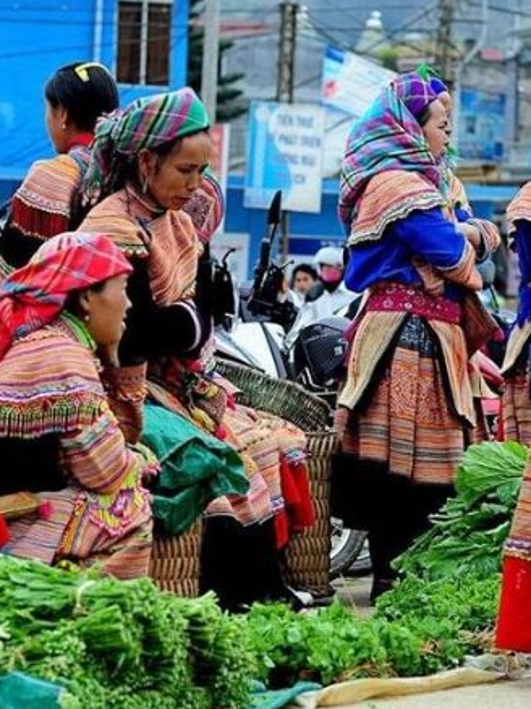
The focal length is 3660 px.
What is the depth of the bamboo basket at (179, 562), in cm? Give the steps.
Opposite edges: (196, 519), (191, 597)
Physical span ≈ 26.2 cm
Span in the image = √((196 - 191)² + (597 - 519)²) = 78 px
Depth = focal length · physical span / span in the image = 3660 · 26.2 / 78 = 1229.4 cm
